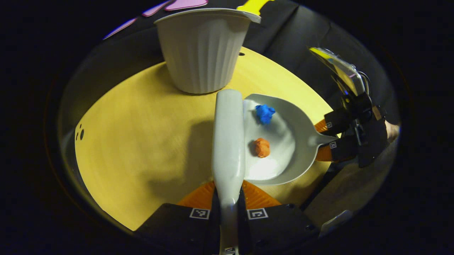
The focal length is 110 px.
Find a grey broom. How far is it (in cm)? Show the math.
Location: (228, 142)
Edges: (212, 172), (244, 172)
Apparent size = 244 - 212 = 32 px
True size ≈ 3.1 cm
Distance = focal length · true size / apparent size = 110 · 3.1 / 32 = 10.7 cm
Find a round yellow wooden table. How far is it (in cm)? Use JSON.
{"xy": [142, 134], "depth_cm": 22.7}
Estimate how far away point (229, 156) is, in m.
0.109
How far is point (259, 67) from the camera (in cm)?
38.3
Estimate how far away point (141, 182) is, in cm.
18.2
